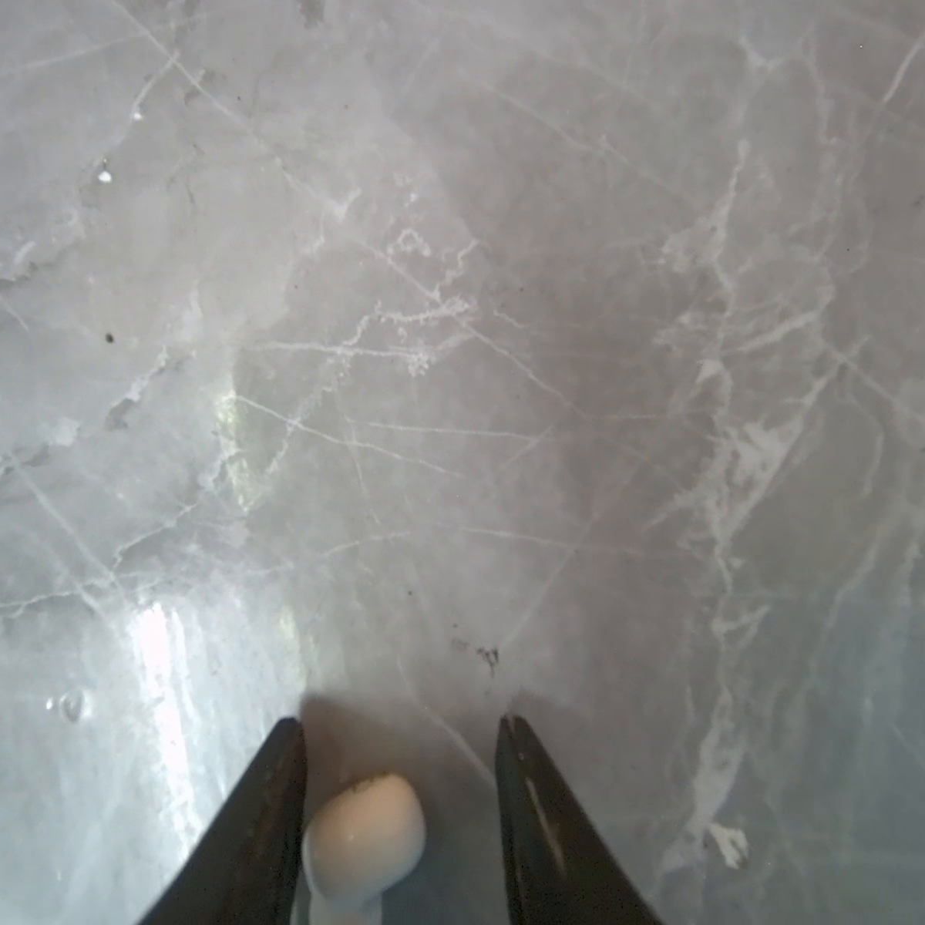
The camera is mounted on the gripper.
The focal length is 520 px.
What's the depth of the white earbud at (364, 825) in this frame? 9 cm
